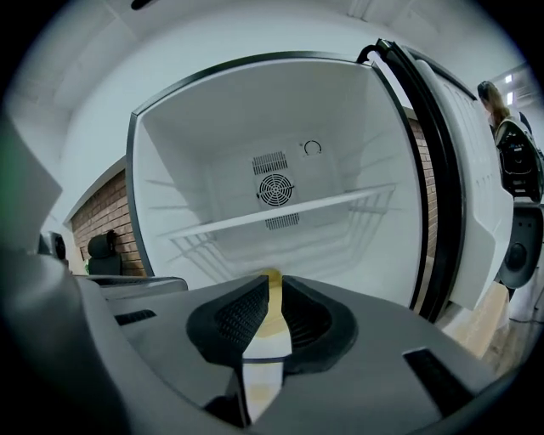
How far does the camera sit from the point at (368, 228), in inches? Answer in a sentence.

The camera is 9.5 inches from the point at (368, 228).

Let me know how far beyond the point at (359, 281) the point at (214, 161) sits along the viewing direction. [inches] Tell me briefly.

Approximately 2.4 inches.

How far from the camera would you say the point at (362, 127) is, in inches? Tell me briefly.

Somewhere near 7.1 inches.

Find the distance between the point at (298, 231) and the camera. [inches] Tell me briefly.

Roughly 13.4 inches.

